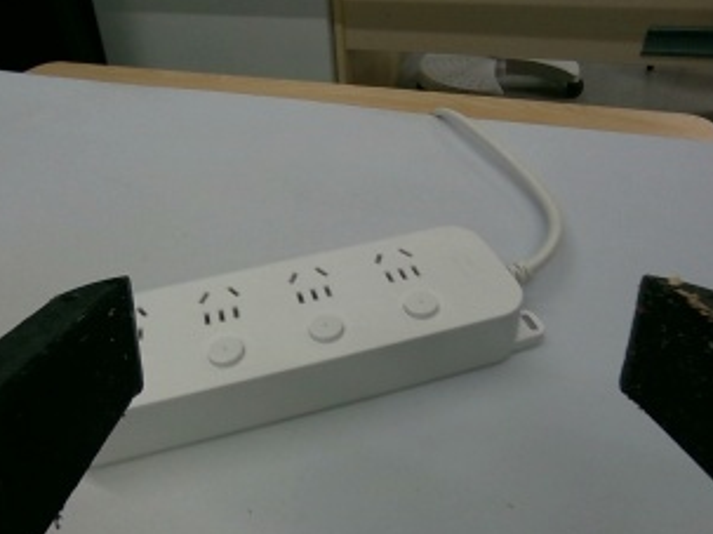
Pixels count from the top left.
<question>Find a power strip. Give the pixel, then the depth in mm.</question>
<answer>x=328, y=325, 212 mm</answer>
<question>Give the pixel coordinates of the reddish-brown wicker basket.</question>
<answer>No reddish-brown wicker basket in this image</answer>
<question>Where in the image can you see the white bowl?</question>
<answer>White bowl not visible</answer>
